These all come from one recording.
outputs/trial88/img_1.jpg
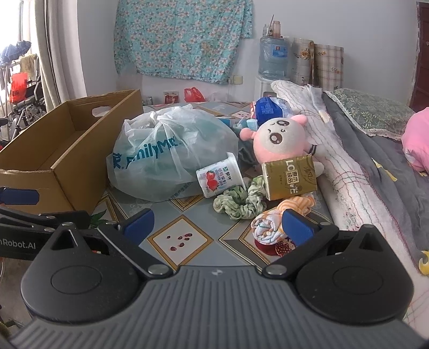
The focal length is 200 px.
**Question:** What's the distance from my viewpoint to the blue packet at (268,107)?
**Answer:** 43.4cm

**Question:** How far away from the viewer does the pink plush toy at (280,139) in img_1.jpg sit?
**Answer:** 31.6cm

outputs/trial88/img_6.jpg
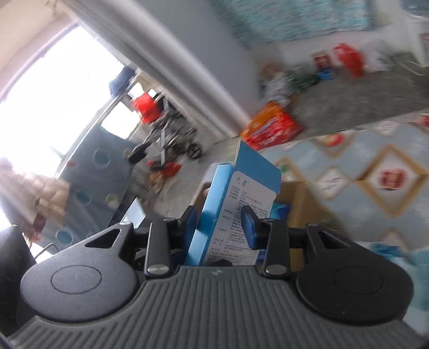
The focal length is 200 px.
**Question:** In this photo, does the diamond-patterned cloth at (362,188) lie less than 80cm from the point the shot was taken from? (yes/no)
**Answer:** yes

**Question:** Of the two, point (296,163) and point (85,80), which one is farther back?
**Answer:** point (85,80)

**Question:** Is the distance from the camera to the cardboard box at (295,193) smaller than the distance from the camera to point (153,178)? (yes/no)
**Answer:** yes

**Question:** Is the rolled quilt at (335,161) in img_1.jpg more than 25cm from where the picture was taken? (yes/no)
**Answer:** yes

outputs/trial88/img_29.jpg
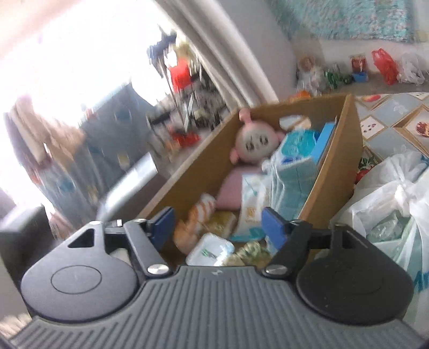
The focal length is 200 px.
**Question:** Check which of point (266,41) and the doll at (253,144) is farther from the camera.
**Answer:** point (266,41)

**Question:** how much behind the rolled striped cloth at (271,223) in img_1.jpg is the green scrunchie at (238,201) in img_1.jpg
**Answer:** 6.8cm

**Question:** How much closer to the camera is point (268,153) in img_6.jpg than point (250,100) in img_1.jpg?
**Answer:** 135.2cm

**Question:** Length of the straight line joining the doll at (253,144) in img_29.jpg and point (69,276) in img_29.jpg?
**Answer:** 44.3cm

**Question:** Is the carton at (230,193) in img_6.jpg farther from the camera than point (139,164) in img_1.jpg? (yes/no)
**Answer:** no

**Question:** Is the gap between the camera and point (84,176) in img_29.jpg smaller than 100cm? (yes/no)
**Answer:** no

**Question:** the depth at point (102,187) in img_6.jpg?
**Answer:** 222.4cm

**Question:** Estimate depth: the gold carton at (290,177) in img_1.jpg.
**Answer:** 28.7cm

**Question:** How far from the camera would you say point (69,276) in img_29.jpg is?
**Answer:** 4.2cm

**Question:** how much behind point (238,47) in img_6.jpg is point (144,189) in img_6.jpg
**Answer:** 93.8cm

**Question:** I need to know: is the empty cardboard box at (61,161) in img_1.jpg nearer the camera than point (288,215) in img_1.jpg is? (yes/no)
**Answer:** no

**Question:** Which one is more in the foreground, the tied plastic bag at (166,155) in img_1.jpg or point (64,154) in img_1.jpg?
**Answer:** point (64,154) in img_1.jpg

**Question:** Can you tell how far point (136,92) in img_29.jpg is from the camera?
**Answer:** 232.0cm

